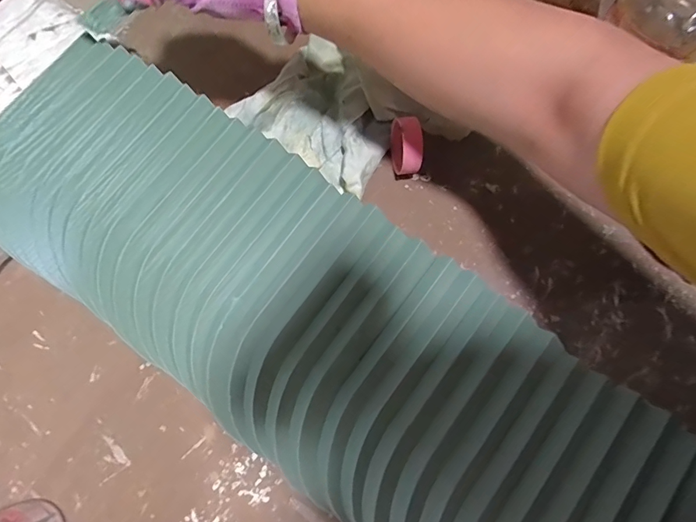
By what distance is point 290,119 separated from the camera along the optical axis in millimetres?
412

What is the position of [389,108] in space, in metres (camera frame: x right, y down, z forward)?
(0.039, -0.150, 0.410)

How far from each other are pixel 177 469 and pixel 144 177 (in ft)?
0.764

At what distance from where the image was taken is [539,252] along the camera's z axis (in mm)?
396

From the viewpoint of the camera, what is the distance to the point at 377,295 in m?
0.263

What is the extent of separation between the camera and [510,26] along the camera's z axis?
0.846 ft

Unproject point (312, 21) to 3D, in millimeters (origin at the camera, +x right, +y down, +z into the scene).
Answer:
(-26, -166, 286)

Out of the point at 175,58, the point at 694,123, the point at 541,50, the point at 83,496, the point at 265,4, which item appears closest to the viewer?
the point at 694,123

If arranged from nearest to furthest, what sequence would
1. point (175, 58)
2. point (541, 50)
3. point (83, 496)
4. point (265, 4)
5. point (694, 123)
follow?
point (694, 123)
point (541, 50)
point (265, 4)
point (83, 496)
point (175, 58)

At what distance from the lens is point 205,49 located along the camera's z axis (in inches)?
17.52

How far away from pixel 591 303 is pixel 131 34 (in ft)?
1.799

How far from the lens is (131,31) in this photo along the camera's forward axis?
0.450 m

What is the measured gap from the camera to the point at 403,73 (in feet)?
0.945

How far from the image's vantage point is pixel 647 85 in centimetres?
21.8

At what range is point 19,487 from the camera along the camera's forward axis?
12.49 inches

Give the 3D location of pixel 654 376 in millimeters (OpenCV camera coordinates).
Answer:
(254, 96, 370)

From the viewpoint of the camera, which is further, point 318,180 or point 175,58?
point 175,58

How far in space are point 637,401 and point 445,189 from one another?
22.7 centimetres

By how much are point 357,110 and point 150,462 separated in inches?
14.29

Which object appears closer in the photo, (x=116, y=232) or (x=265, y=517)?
(x=116, y=232)

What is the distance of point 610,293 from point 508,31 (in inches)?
9.80

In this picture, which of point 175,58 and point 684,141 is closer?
point 684,141

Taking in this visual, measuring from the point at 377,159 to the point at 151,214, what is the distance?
21.8 cm
